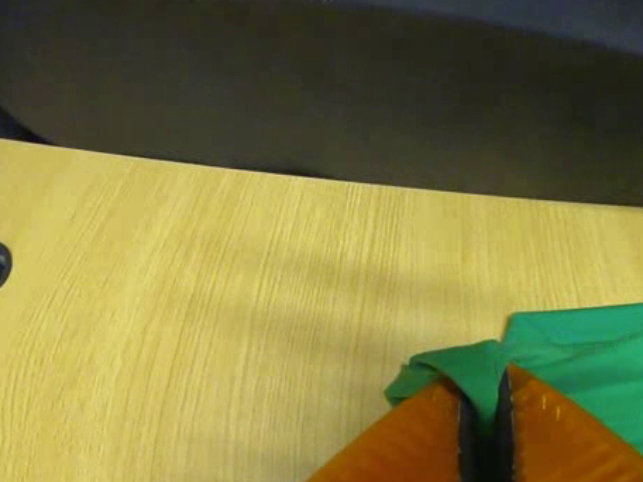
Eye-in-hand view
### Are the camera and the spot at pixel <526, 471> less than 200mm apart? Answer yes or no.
Yes.

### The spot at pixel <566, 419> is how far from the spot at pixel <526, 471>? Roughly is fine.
28mm.

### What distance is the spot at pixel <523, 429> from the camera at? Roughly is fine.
91mm.

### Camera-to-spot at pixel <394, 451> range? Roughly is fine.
91mm.

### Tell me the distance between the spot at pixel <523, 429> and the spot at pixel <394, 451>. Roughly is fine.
31mm.

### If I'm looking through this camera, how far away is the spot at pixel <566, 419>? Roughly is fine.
92mm.

